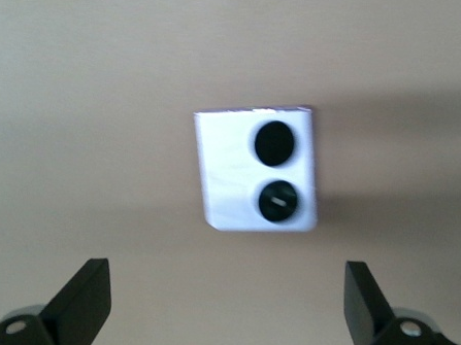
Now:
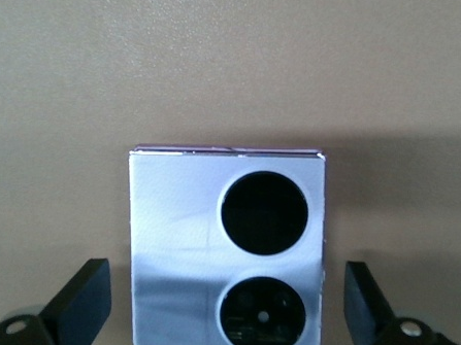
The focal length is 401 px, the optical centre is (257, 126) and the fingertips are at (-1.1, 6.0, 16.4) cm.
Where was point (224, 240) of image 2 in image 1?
[253, 161]
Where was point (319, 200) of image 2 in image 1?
[308, 136]
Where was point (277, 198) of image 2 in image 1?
[283, 135]
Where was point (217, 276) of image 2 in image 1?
[251, 180]
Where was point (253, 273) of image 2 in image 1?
[271, 177]
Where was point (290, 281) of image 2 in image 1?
[293, 181]
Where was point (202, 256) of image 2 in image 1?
[242, 170]
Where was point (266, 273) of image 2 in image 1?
[279, 177]
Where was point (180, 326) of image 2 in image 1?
[234, 209]
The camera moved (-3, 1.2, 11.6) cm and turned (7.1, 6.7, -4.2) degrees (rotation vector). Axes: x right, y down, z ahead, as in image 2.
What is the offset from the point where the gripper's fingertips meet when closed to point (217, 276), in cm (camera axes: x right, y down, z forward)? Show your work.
In image 1: (251, 180)
Lens distortion: small
Corrected for the turn = (251, 180) rotated by (-7.1, -6.7, 4.2) degrees = (197, 230)
Shift in y = 230 - 276 = -46 px
Pixels from centre = 230 - 126 = 104 px
Depth = (focal length × move down - pixels from centre × move ahead) / shift = (401 × 1.2 - 104 × 11.6) / (-46) = (481.2 - 1206.4) / (-46) = -725.2 / (-46) = 15.8 cm
Right of the camera = (x - centre x) × depth / focal length = (217 - 257) × 15.8 / 401 = -1.6 cm
Down from the camera = (y - centre y) × depth / focal length = (276 - 126) × 15.8 / 401 = 5.9 cm
From the fingertips = (right, down, depth) - fingertips = (-1.6, 5.9, 15.8) - (-1.1, 6.0, 16.4) = (-0.5, -0.1, -0.6) cm
Would closing now pinch that exact spot? yes
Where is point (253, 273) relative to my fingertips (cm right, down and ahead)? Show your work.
In image 1: (271, 177)
Lens distortion: small
Corrected for the turn = (271, 177) rotated by (-7.1, -6.7, 4.2) degrees = (218, 228)
Shift in y = 228 - 273 = -45 px
Pixels from centre = 228 - 126 = 102 px
Depth = (focal length × move down - pixels from centre × move ahead) / shift = (401 × 1.2 - 102 × 11.6) / (-45) = (481.2 - 1183.2) / (-45) = -702 / (-45) = 15.6 cm
Right of the camera = (x - centre x) × depth / focal length = (253 - 257) × 15.6 / 401 = -0.2 cm
Down from the camera = (y - centre y) × depth / focal length = (273 - 126) × 15.6 / 401 = 5.7 cm
From the fingertips = (right, down, depth) - fingertips = (-0.2, 5.7, 15.6) - (-1.1, 6.0, 16.4) = (0.9, -0.3, -0.8) cm
Would closing now pinch that exact spot? yes
